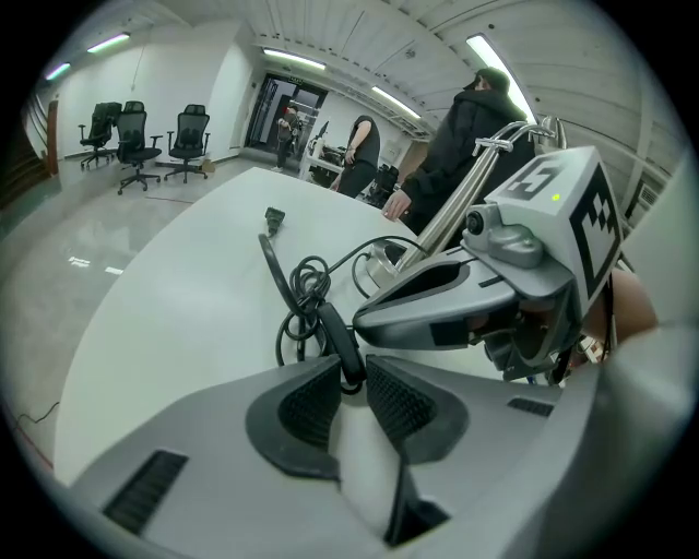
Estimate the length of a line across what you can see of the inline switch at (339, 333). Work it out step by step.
True span ≈ 6.1 cm
Endpoints: (326, 302), (361, 382)
Apparent span = √((361 - 326)² + (382 - 302)²) = 87 px
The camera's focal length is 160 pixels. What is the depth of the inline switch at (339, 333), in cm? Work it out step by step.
Distance from the camera = focal length × true span / apparent span = 160 × 6.1 / 87 = 11.2 cm
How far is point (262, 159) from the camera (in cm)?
334.7
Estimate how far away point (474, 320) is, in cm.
7.3
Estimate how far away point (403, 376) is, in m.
0.06
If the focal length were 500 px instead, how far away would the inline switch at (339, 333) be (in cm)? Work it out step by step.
Distance from the camera = focal length × true span / apparent span = 500 × 6.1 / 87 = 35.1 cm
